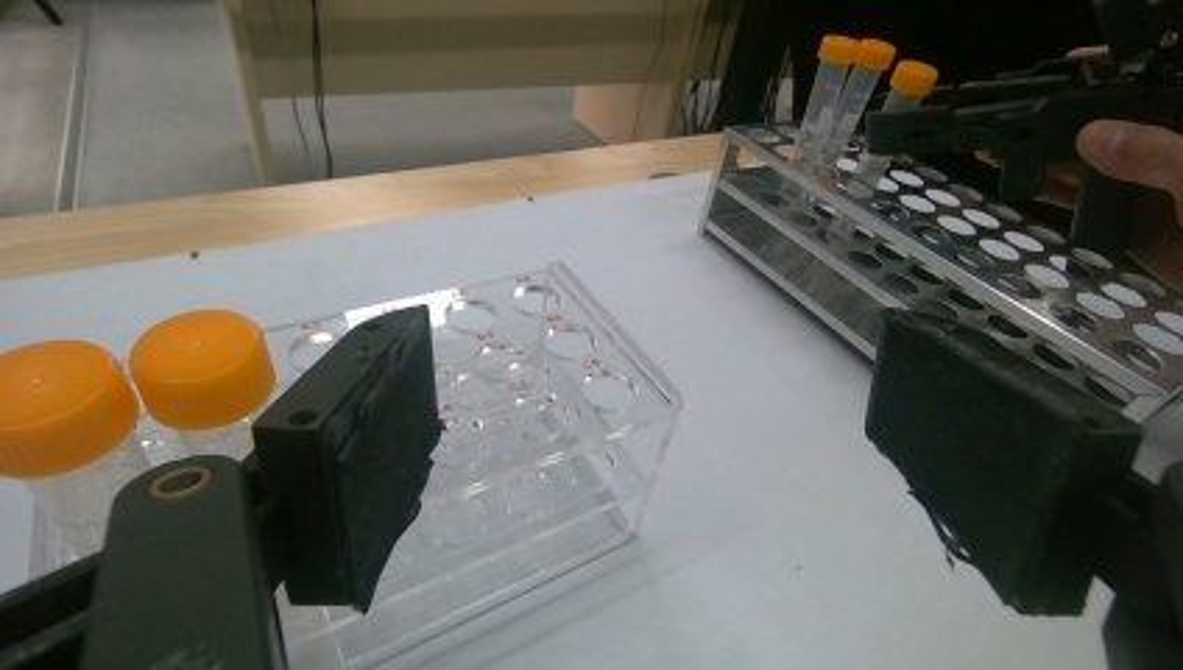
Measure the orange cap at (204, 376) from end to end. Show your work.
Actual span ≈ 2.1 cm
Endpoints: (185, 313), (219, 425)
Span in pixels = √((219 - 185)² + (425 - 313)²) = 117 px
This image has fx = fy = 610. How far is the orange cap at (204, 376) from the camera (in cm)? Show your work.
Depth = focal length · actual span / span in pixels = 610 · 2.1 / 117 = 10.9 cm
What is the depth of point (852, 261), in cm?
31.6
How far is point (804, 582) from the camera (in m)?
0.220
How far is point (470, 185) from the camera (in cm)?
46.1
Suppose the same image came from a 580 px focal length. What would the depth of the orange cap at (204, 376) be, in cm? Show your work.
Depth = focal length · actual span / span in pixels = 580 · 2.1 / 117 = 10.4 cm
